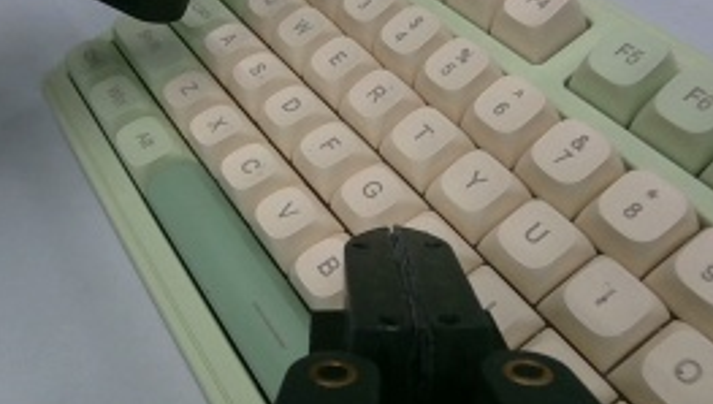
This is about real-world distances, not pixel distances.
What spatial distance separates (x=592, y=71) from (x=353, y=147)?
5.9 centimetres

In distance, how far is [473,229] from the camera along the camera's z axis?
131 millimetres

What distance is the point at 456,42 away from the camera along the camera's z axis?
0.510 ft

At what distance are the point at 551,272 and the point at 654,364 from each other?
0.99 inches

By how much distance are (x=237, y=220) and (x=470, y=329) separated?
0.089 meters

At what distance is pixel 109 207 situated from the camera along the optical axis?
0.537 ft

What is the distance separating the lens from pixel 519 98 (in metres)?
0.141

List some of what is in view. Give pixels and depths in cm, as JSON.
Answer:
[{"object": "keyboard", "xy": [635, 98], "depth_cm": 13.6}]

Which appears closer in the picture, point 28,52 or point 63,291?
point 63,291

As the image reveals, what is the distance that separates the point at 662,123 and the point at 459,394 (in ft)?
0.292

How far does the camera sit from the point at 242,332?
0.422ft

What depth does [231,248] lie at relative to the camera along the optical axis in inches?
5.54

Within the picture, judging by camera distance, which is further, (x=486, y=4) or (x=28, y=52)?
(x=28, y=52)

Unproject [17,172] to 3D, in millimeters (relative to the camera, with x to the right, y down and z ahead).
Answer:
(-123, -11, 210)

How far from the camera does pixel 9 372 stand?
163mm

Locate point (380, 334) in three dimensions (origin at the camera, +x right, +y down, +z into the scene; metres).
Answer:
(0.003, 0.016, 0.072)

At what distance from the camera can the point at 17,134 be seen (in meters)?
0.221

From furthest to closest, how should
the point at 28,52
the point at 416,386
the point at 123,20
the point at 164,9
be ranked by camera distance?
the point at 28,52, the point at 123,20, the point at 164,9, the point at 416,386
